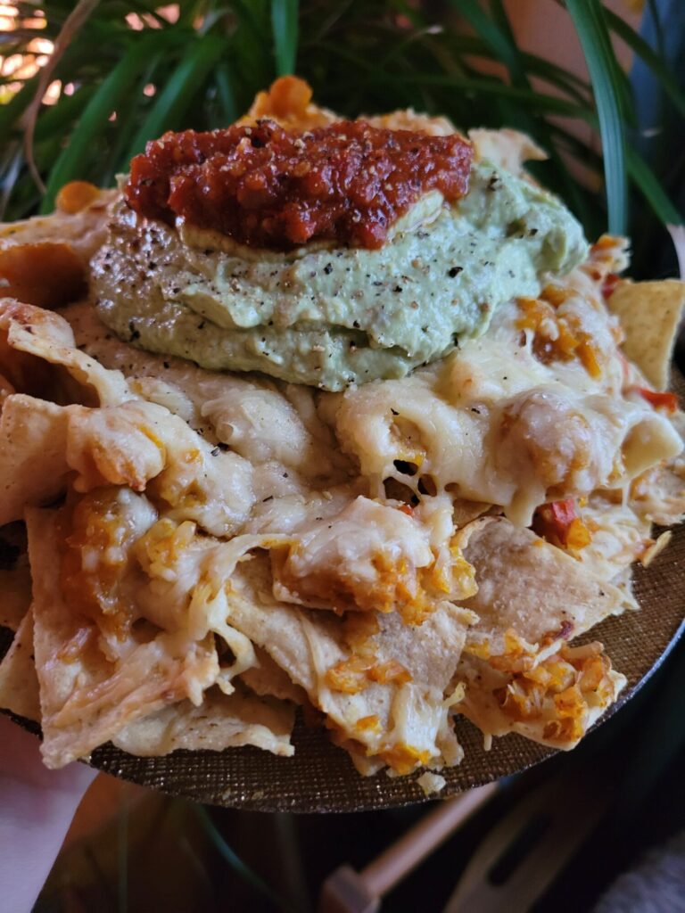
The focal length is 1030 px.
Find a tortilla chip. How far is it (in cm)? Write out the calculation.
Position in the image: (96, 675)
Endpoints: (27, 512), (140, 717)
Span in the image = sqrt((140 - 27)^2 + (717 - 512)^2) = 234 px
Real span ≈ 4.7 cm
Depth = focal length * real span / span in the image = 1030 * 4.7 / 234 = 20.7 cm
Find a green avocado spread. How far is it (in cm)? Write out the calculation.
Position in the image: (337, 285)
Endpoints: (100, 314), (585, 252)
Span in the image = sqrt((585 - 100)^2 + (314 - 252)^2) = 489 px
Real span ≈ 11.5 cm
Depth = focal length * real span / span in the image = 1030 * 11.5 / 489 = 24.2 cm
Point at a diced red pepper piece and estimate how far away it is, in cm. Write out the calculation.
Position in the image: (562, 524)
Endpoints: (538, 507), (586, 543)
Span in the image = sqrt((586 - 538)^2 + (543 - 507)^2) = 60 px
Real span ≈ 1.5 cm
Depth = focal length * real span / span in the image = 1030 * 1.5 / 60 = 25.8 cm
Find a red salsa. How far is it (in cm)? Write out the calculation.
Position in the image: (297, 181)
Endpoints: (124, 189), (466, 176)
Span in the image = sqrt((466 - 124)^2 + (189 - 176)^2) = 342 px
Real span ≈ 8.1 cm
Depth = focal length * real span / span in the image = 1030 * 8.1 / 342 = 24.4 cm
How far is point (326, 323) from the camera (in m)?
0.23
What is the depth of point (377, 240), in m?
0.24
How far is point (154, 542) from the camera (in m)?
0.21
